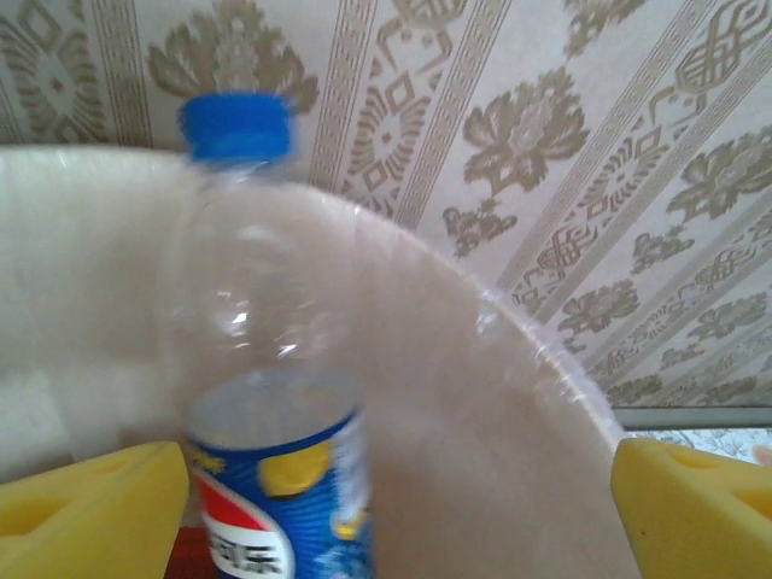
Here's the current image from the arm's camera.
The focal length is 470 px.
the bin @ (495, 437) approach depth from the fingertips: 5.4 cm
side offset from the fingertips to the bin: right 3.4 cm
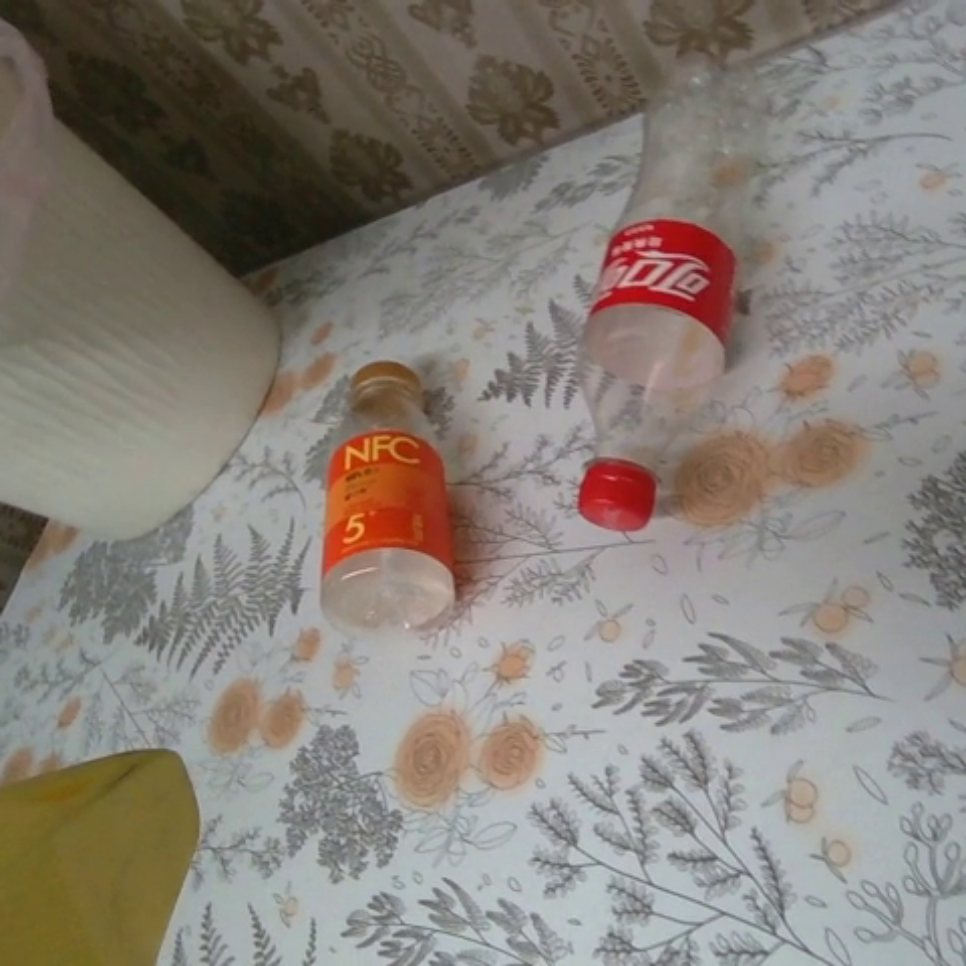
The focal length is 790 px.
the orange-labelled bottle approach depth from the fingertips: 22.7 cm
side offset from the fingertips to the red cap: right 1.8 cm
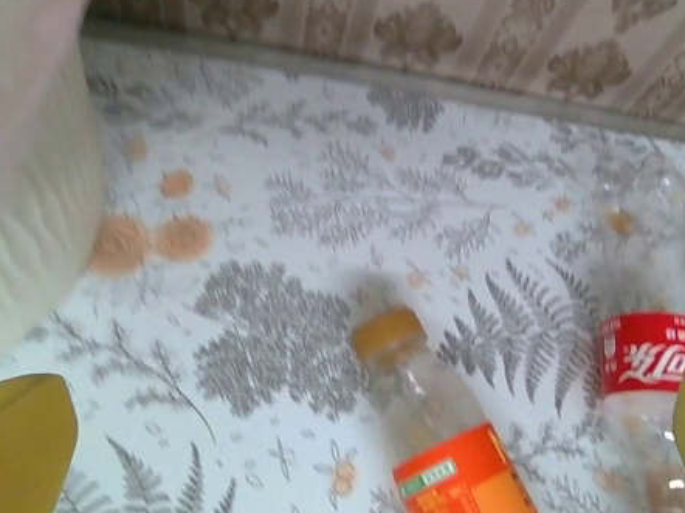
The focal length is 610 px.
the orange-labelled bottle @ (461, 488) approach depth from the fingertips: 11.8 cm
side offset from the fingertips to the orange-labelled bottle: right 4.4 cm
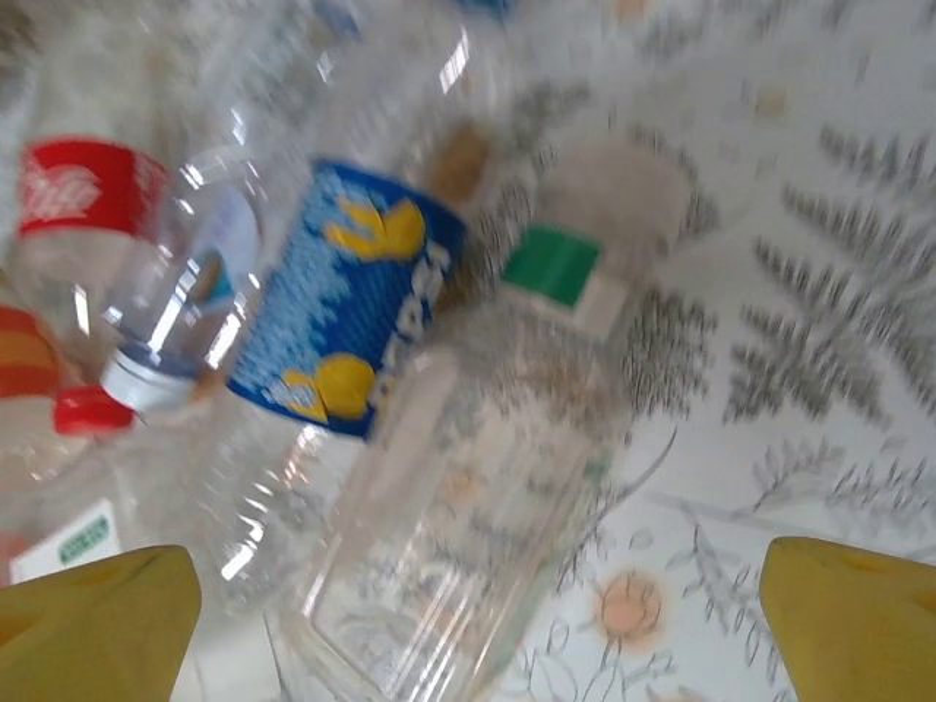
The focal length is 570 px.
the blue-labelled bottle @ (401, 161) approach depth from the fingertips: 17.8 cm
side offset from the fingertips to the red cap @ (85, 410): left 16.1 cm
